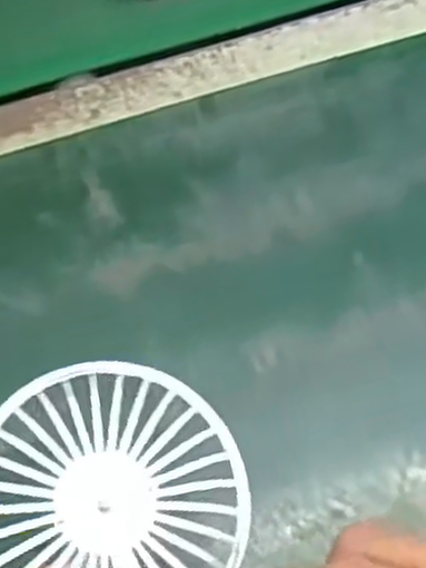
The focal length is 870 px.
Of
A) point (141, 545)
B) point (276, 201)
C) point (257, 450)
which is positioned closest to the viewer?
point (141, 545)

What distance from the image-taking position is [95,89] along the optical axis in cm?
43.0

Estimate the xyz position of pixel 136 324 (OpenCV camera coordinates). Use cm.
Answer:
(-3.4, 1.8, 38.4)

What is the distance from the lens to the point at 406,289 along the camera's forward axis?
1.304 ft

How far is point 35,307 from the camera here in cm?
38.3

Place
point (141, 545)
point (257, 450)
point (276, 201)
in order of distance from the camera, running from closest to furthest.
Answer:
point (141, 545) → point (257, 450) → point (276, 201)

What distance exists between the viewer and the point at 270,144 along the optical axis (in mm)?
418

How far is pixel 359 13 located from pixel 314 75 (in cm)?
4.7

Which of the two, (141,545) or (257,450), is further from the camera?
(257,450)

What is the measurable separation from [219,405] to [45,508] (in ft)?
0.354

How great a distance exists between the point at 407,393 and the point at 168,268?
0.119 metres

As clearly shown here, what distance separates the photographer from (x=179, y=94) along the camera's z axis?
431 mm

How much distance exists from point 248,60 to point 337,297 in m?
0.133

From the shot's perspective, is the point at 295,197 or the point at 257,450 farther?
the point at 295,197

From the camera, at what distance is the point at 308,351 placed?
1.270 ft

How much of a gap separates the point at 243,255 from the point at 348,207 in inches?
2.16

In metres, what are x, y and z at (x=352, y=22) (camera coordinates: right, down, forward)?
(0.071, -0.133, 0.453)

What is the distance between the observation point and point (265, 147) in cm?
41.8

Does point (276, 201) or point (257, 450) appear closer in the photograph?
point (257, 450)

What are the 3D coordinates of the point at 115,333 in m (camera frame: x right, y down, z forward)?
(-0.043, 0.022, 0.381)

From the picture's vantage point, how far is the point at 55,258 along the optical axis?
39.2cm

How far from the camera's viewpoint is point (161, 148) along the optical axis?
0.416 meters

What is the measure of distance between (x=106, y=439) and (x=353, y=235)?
0.544ft
